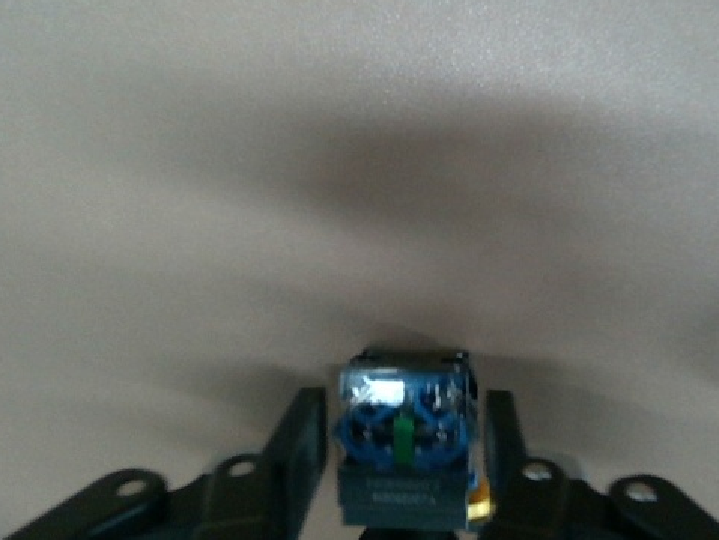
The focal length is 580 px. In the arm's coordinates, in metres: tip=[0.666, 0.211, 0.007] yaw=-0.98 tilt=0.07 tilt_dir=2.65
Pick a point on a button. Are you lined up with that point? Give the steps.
Button: pixel (405, 426)
Spot straight below the gripper: (407, 423)
Error right in the picture ≈ 0.002 m
Error up in the picture ≈ 0.008 m
Picture right, in the arm's axes = (cos(yaw), sin(yaw)) = (cos(-0.98), sin(-0.98)) = (0.557, -0.830)
Picture up, in the arm's axes = (-sin(yaw), cos(yaw)) = (0.830, 0.557)
Move = error right × picture right + error up × picture up = 0.002 × (0.557, -0.830) + 0.008 × (0.830, 0.557) = (0.008, 0.003) m
New position = tip + move = (0.666, 0.211) + (0.008, 0.003) = (0.674, 0.214) m
Length of the move = √(0.008² + 0.003²) = 0.009 m
Lined up (within 0.02 m)? 0.009 < 0.02, so yes
